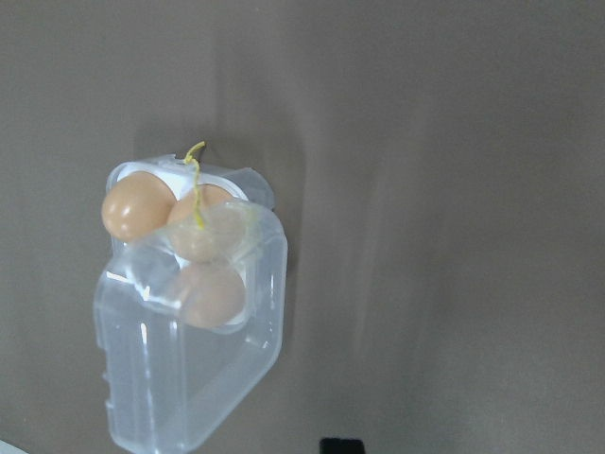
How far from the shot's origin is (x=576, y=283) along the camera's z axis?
221 millimetres

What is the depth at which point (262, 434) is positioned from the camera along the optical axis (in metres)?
0.351

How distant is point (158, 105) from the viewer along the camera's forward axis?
28.3cm

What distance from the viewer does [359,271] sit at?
0.267 metres

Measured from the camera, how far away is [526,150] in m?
0.210

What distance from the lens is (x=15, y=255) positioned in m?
0.399

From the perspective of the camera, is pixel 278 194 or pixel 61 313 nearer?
pixel 278 194

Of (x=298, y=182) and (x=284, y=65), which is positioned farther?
(x=298, y=182)

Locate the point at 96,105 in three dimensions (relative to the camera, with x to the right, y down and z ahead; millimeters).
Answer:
(-144, -83, 303)

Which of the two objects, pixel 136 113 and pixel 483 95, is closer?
pixel 483 95

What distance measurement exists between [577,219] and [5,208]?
0.430 m

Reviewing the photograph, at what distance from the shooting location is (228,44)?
251mm

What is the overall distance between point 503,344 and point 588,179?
3.97 inches

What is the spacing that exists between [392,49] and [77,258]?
11.80 inches

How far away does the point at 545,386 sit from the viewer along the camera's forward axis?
9.64 inches

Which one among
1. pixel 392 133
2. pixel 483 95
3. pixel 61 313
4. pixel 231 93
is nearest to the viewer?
pixel 483 95

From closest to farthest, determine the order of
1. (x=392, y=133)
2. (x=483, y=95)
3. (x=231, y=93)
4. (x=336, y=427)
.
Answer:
(x=483, y=95)
(x=392, y=133)
(x=231, y=93)
(x=336, y=427)

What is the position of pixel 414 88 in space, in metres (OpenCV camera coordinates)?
(0.056, -0.069, 0.220)

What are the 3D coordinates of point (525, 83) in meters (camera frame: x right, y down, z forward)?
(0.102, -0.065, 0.201)

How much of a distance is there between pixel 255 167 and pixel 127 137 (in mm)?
101

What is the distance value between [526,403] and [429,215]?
0.411ft

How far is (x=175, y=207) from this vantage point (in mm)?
248

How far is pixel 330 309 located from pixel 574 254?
14.1 centimetres
